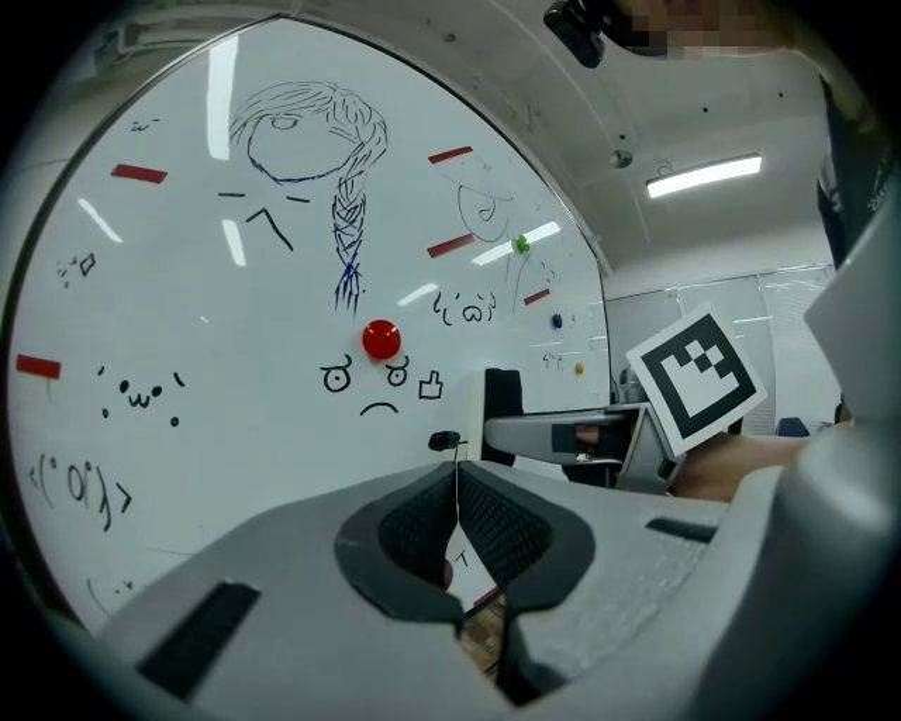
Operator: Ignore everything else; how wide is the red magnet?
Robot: ~28 millimetres
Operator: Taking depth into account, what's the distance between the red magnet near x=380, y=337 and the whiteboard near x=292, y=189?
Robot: ~138 millimetres
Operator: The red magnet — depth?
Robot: ~149 millimetres
